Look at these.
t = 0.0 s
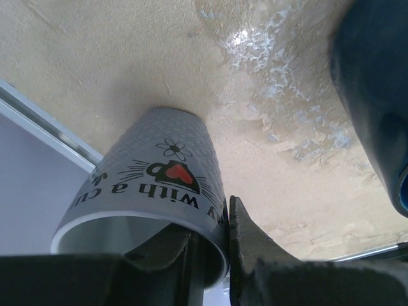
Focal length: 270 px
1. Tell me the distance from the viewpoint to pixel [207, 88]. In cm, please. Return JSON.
{"estimate_cm": 15.8}
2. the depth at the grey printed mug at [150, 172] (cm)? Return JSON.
{"estimate_cm": 10.5}
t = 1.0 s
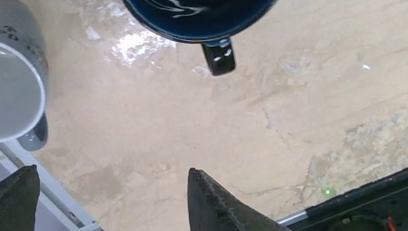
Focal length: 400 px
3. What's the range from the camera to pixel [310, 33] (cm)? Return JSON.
{"estimate_cm": 32.6}
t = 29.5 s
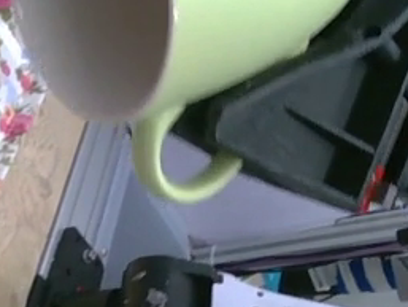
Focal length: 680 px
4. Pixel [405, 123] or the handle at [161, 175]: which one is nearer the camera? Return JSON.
{"estimate": "handle at [161, 175]"}
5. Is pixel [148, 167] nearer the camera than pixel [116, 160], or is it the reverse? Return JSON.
{"estimate": "pixel [148, 167]"}
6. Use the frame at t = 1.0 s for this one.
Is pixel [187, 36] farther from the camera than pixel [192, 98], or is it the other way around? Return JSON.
{"estimate": "pixel [192, 98]"}
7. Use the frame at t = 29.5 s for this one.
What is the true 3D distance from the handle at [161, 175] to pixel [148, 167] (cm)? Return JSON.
{"estimate_cm": 0.6}
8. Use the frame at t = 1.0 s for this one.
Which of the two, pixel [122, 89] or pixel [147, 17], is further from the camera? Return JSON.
{"estimate": "pixel [122, 89]"}
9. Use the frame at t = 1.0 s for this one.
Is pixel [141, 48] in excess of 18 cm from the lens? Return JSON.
{"estimate": true}
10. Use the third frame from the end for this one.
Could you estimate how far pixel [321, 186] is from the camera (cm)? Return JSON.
{"estimate_cm": 23.3}
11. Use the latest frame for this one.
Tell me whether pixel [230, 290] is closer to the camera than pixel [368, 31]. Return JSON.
{"estimate": false}
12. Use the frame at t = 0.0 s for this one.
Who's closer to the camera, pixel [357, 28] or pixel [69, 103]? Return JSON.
{"estimate": "pixel [357, 28]"}
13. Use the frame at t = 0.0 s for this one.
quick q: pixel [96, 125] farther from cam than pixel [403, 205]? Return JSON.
{"estimate": true}
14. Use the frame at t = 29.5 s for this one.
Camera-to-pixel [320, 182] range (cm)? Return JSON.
{"estimate_cm": 26.7}
